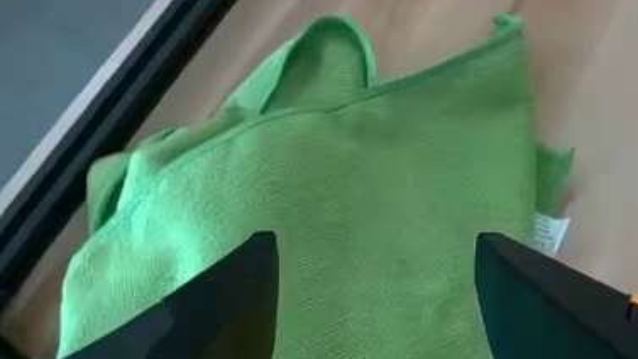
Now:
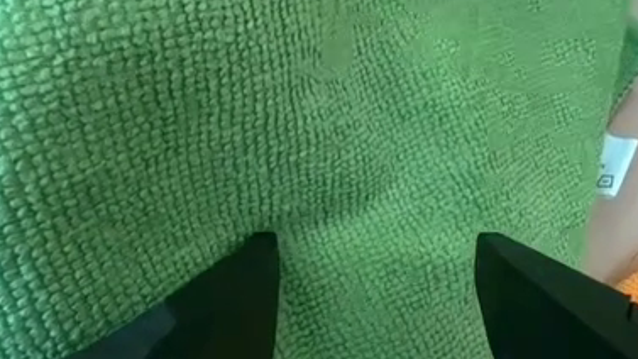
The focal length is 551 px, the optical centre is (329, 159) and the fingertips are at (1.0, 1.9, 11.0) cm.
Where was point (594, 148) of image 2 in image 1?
[526, 225]
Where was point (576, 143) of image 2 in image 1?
[510, 223]
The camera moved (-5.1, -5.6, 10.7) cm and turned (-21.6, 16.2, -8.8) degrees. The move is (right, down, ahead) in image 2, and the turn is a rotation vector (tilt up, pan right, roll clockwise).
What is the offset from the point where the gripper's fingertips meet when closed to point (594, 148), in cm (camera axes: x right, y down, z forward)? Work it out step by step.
Match in image 1: (526, 225)
Lens distortion: small
Without the rotation = (526, 225) rotated by (21.6, -16.2, 8.8) degrees = (367, 32)
Disparity in x = 367 - 594 = -227 px
Pixels from centre = 367 - 329 = 38 px
Depth = (focal length * move right - pixels from centre * move ahead) / disparity = (551 * (-5.1) - 38 * 10.7) / (-227) = (-2810.1 - 406.6) / (-227) = -3216.7 / (-227) = 14.2 cm
Right of the camera = (x - centre x) * depth / focal length = (594 - 329) * 14.2 / 551 = 6.8 cm
Down from the camera = (y - centre y) * depth / focal length = (148 - 159) * 14.2 / 551 = -0.3 cm
From the fingertips = (right, down, depth) - fingertips = (6.8, -0.3, 14.2) - (1.0, 1.9, 11.0) = (5.8, -2.2, 3.2) cm
Is that point where the fingertips would close? no
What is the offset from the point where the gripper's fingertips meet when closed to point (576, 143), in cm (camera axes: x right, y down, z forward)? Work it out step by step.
Match in image 1: (510, 223)
Lens distortion: small
Without the rotation = (510, 223) rotated by (21.6, -16.2, 8.8) degrees = (353, 28)
Disparity in x = 353 - 576 = -223 px
Pixels from centre = 353 - 329 = 24 px
Depth = (focal length * move right - pixels from centre * move ahead) / disparity = (551 * (-5.1) - 24 * 10.7) / (-223) = (-2810.1 - 256.8) / (-223) = -3066.9 / (-223) = 13.8 cm
Right of the camera = (x - centre x) * depth / focal length = (576 - 329) * 13.8 / 551 = 6.2 cm
Down from the camera = (y - centre y) * depth / focal length = (143 - 159) * 13.8 / 551 = -0.4 cm
From the fingertips = (right, down, depth) - fingertips = (6.2, -0.4, 13.8) - (1.0, 1.9, 11.0) = (5.2, -2.3, 2.8) cm
Is that point where the fingertips would close? no
